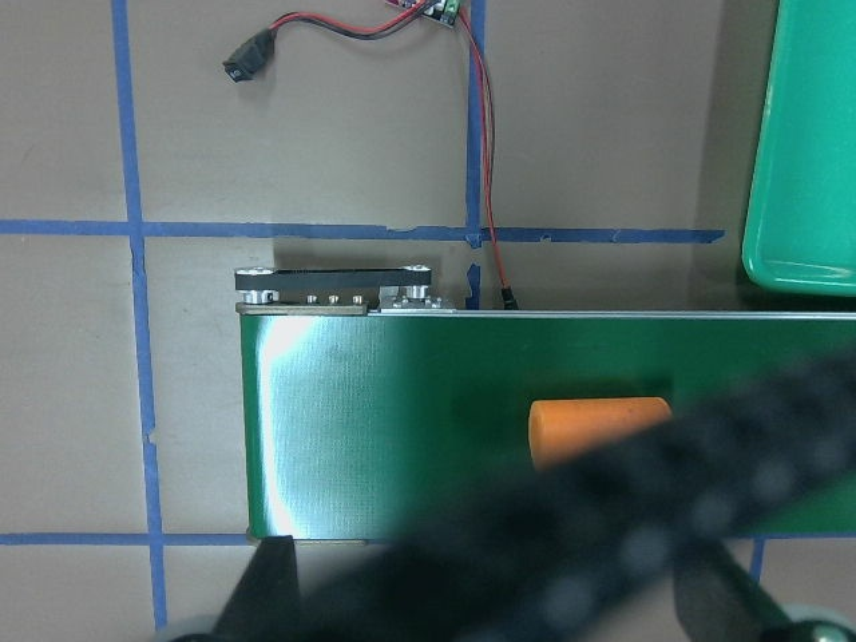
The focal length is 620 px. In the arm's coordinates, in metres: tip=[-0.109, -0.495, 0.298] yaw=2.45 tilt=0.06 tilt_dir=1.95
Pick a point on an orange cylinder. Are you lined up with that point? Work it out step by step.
Orange cylinder: pixel (566, 427)
Where the gripper would land: (479, 545)
Gap right in the picture ≈ 0.078 m
Gap up in the picture ≈ -0.036 m (measured parallel to the ground, though from here the point appears above the landing spot)
Picture right, in the arm's axes = (cos(yaw), sin(yaw)) = (cos(2.45), sin(2.45)) = (-0.770, 0.638)
Picture up, in the arm's axes = (-sin(yaw), cos(yaw)) = (-0.638, -0.770)
Move = gap right × picture right + gap up × picture up = 0.078 × (-0.770, 0.638) + (-0.036) × (-0.638, -0.770) = (-0.037, 0.077) m
Target = tip + move = (-0.109, -0.495) + (-0.037, 0.077) = (-0.146, -0.418) m
Length of the move = √((-0.037)² + 0.077²) = 0.085 m
Lined up (within 0.02 m)? 0.085 ≥ 0.02, so no
